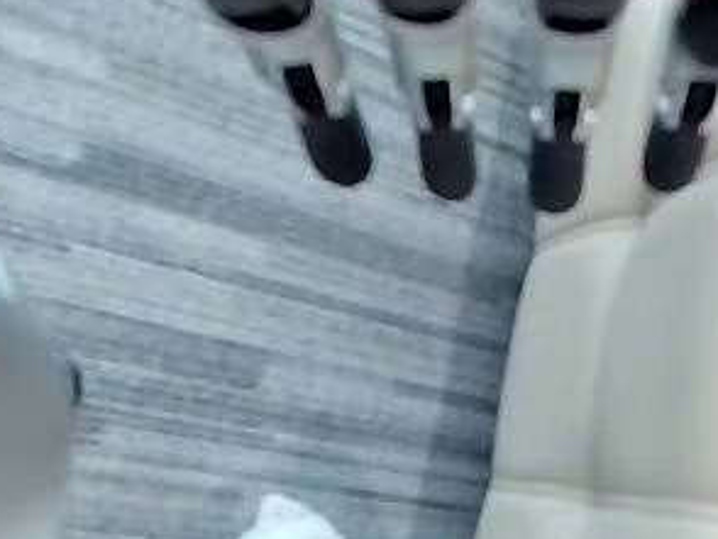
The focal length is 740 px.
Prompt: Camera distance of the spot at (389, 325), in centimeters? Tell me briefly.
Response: 62.6 centimeters.

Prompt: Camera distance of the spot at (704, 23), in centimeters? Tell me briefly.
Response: 5.9 centimeters.

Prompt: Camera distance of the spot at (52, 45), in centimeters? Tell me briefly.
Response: 60.5 centimeters.

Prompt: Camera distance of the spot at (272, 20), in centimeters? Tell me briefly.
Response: 10.0 centimeters.

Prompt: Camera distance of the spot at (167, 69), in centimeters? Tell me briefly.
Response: 62.1 centimeters.

